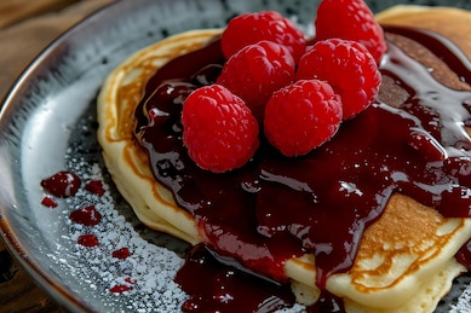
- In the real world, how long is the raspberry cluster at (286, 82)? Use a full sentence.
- Judging from the image, the raspberry cluster at (286, 82) is about 6.1 cm long.
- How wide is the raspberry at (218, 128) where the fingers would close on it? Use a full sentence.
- From the image, the width of the raspberry at (218, 128) is estimated at 1.9 cm.
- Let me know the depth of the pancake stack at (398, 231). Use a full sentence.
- In camera coordinates, the pancake stack at (398, 231) has a depth of 33.3 cm.
